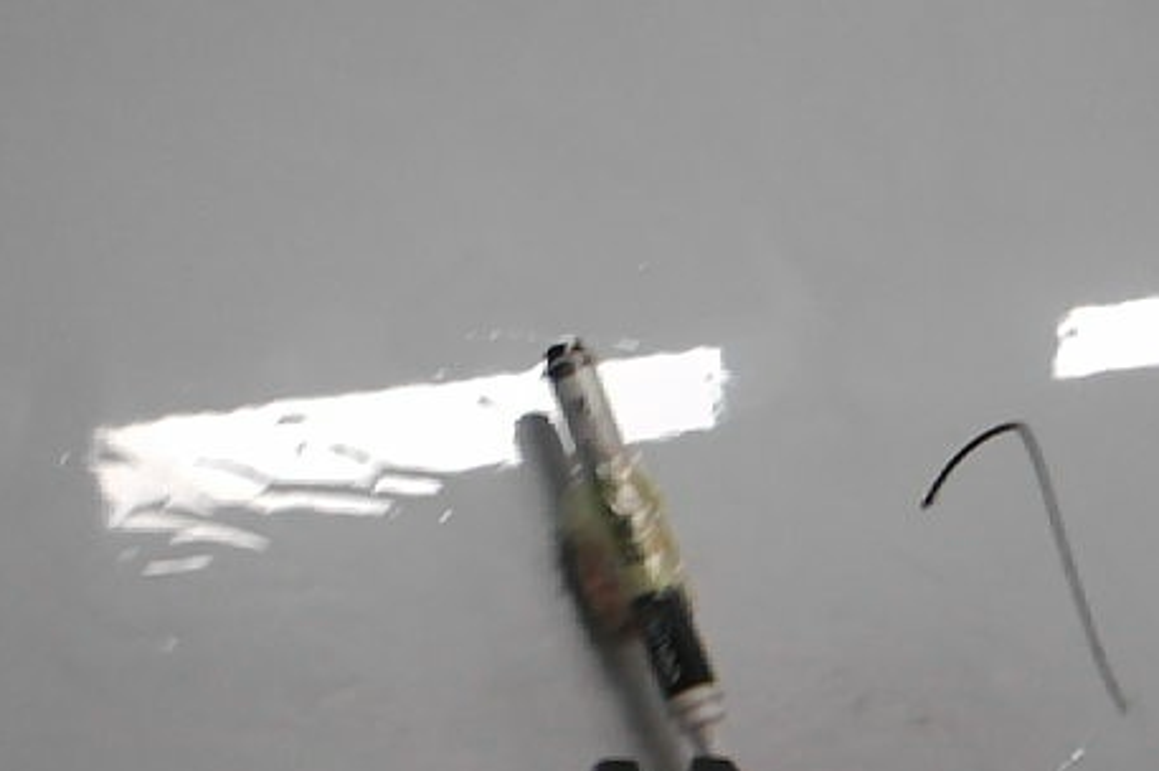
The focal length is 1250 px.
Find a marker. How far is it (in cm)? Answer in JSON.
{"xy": [617, 531], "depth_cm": 32.9}
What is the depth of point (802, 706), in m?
0.350
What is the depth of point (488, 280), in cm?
37.8
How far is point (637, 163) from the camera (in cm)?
42.0
